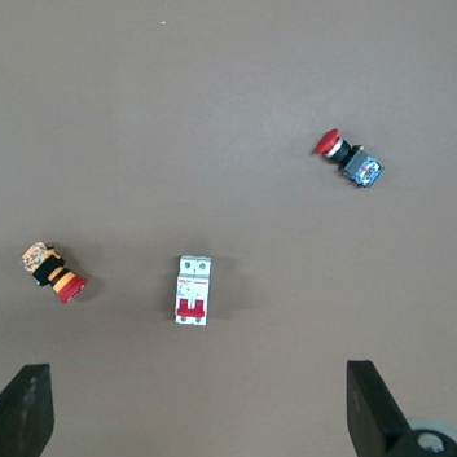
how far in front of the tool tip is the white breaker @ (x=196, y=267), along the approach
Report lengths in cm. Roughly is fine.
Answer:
Close to 42 centimetres.
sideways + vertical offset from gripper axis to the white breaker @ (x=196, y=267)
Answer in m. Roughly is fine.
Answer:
Shift 0.03 metres to the left and 0.08 metres down.
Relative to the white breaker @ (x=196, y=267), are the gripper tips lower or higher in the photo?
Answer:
In the photo, the gripper tips appear lower than the white breaker @ (x=196, y=267).
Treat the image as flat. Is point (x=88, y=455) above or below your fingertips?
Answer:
In the image, point (x=88, y=455) is below the fingertips.
